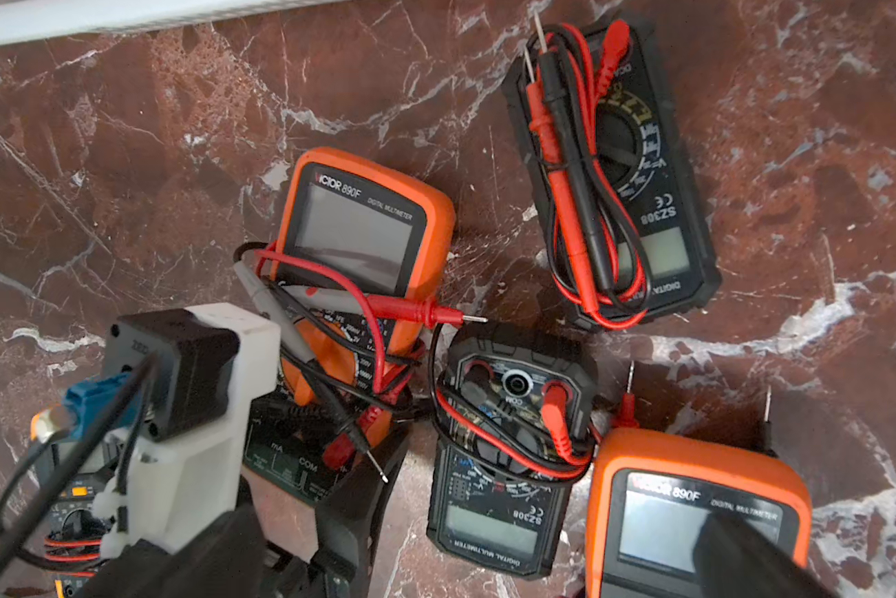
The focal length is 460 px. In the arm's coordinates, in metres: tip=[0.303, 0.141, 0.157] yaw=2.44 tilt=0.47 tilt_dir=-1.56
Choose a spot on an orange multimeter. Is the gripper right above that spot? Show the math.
Orange multimeter: pixel (667, 479)
Where the gripper would land: (557, 367)
Offset right in the picture ≈ 0.045 m
Offset up in the picture ≈ -0.041 m
Picture right, in the arm's axes = (cos(yaw), sin(yaw)) = (cos(2.44), sin(2.44)) = (-0.764, 0.645)
Picture up, in the arm's axes = (-sin(yaw), cos(yaw)) = (-0.645, -0.764)
Move = offset right * picture right + offset up * picture up = 0.045 * (-0.764, 0.645) + (-0.041) * (-0.645, -0.764) = (-0.008, 0.060) m
Goal = tip + move = (0.303, 0.141) + (-0.008, 0.060) = (0.295, 0.201) m
Distance to move = sqrt((-0.008)^2 + 0.060^2) = 0.061 m
Lined up (within 0.02 m)? 0.061 >= 0.02, so no
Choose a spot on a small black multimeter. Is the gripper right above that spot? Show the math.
Small black multimeter: pixel (493, 517)
Where the gripper would land: (557, 367)
Offset right in the picture ≈ -0.030 m
Offset up in the picture ≈ -0.075 m
Picture right, in the arm's axes = (cos(yaw), sin(yaw)) = (cos(2.44), sin(2.44)) = (-0.764, 0.645)
Picture up, in the arm's axes = (-sin(yaw), cos(yaw)) = (-0.645, -0.764)
Move = offset right * picture right + offset up * picture up = -0.030 * (-0.764, 0.645) + (-0.075) * (-0.645, -0.764) = (0.071, 0.038) m
Goal = tip + move = (0.303, 0.141) + (0.071, 0.038) = (0.374, 0.179) m
Distance to move = sqrt(0.071^2 + 0.038^2) = 0.081 m
Lined up (within 0.02 m)? 0.081 >= 0.02, so no
